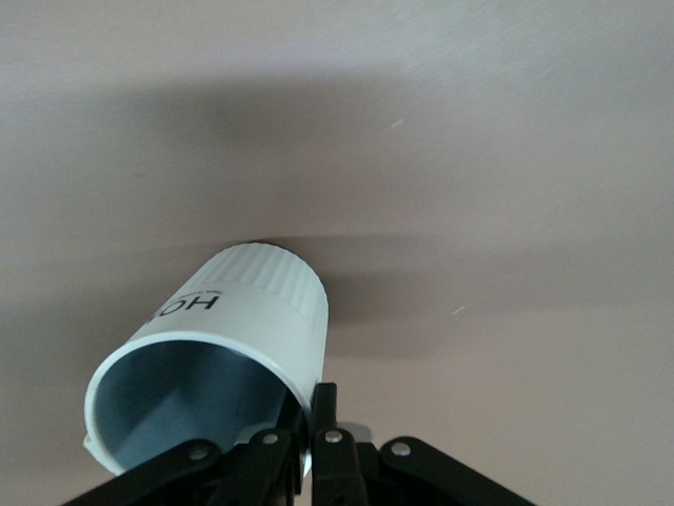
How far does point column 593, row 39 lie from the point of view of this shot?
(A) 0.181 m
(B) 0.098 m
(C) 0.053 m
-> (A) 0.181 m
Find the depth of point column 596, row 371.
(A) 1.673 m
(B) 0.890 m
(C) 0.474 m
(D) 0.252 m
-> (D) 0.252 m
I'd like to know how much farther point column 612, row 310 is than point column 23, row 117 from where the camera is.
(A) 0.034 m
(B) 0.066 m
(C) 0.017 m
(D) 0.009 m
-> (A) 0.034 m
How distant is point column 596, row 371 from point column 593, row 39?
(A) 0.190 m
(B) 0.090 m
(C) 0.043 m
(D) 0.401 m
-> (A) 0.190 m
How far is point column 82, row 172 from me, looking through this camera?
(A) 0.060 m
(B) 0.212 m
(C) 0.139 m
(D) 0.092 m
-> (B) 0.212 m
